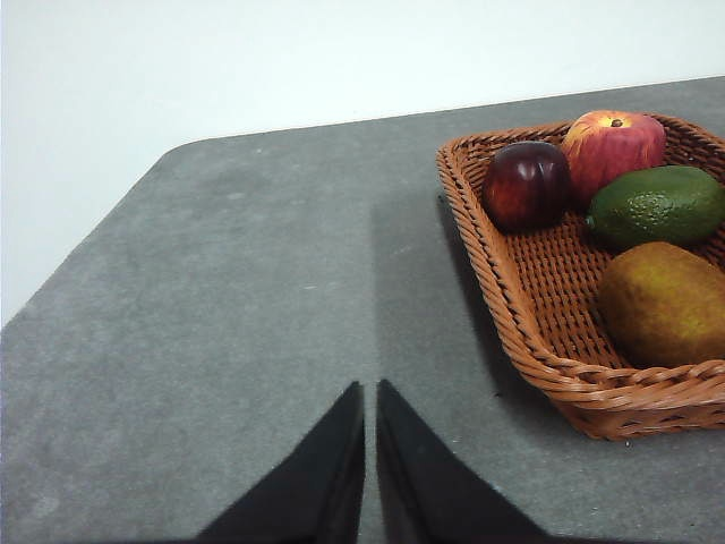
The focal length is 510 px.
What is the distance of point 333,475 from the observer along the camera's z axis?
82 mm

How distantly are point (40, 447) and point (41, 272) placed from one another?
2.146ft

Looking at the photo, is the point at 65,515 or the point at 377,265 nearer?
the point at 65,515

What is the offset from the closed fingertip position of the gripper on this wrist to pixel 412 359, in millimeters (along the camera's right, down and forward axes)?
(24, 22, 178)

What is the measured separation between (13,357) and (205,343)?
0.437 feet

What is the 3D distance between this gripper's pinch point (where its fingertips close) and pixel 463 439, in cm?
14.5

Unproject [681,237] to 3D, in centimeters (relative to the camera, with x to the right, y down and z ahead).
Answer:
(19.1, -2.2, 31.8)

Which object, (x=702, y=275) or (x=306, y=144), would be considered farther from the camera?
(x=306, y=144)

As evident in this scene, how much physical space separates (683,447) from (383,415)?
0.653 ft

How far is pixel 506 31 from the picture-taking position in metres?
0.660

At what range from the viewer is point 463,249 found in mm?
397

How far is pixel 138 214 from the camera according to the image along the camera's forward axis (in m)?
0.524

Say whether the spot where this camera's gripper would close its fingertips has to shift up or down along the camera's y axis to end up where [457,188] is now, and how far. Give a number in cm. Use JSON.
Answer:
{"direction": "up", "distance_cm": 8.7}

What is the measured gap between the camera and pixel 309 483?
79 mm

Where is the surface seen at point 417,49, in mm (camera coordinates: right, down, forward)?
(60, -289, 668)

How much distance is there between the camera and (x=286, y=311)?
357mm

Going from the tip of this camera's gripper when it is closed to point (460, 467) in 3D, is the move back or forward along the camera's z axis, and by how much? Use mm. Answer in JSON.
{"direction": "back", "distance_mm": 40}

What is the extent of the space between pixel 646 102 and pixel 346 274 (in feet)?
1.596

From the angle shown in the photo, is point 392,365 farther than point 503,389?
Yes

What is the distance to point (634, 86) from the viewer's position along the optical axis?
70.2 centimetres

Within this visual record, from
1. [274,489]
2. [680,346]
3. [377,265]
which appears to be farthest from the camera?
[377,265]

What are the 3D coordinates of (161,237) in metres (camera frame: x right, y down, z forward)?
(-0.193, -0.032, 0.474)

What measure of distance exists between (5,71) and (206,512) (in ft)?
2.268

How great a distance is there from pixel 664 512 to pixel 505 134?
0.301m

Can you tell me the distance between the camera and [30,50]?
651 millimetres

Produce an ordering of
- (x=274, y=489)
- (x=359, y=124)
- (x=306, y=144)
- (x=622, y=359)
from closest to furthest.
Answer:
(x=274, y=489)
(x=622, y=359)
(x=306, y=144)
(x=359, y=124)

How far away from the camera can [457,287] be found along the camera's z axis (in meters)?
0.356
